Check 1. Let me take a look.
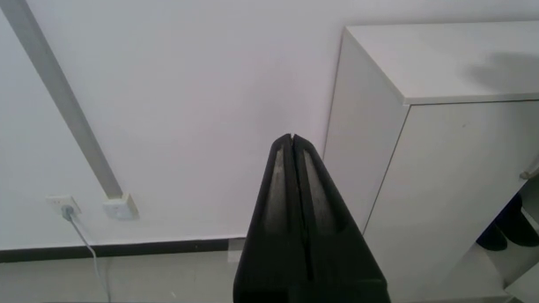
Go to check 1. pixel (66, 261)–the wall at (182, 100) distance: 821 millimeters.
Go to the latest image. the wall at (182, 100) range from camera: 637 millimeters.
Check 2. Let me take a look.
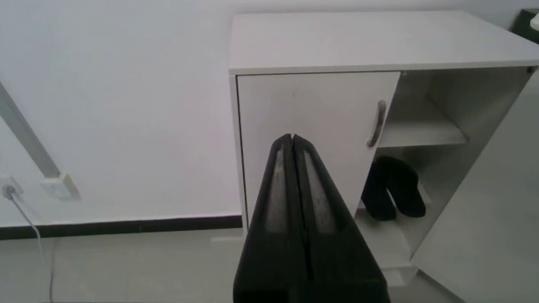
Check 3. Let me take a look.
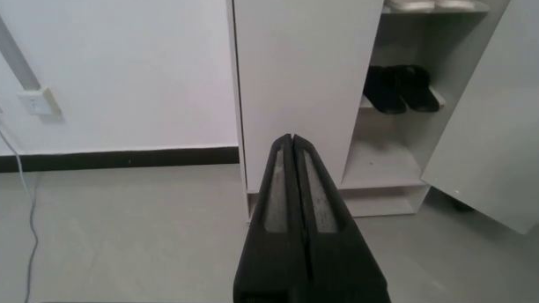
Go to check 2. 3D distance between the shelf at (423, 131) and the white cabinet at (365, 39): 285 millimeters.
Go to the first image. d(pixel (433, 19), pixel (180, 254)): 1006 millimeters.
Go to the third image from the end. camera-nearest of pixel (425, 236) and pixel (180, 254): Pixel (425, 236).
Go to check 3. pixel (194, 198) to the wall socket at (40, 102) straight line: 522 millimeters.
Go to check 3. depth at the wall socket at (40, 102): 828 millimeters.
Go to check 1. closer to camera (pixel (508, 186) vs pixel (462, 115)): Pixel (462, 115).
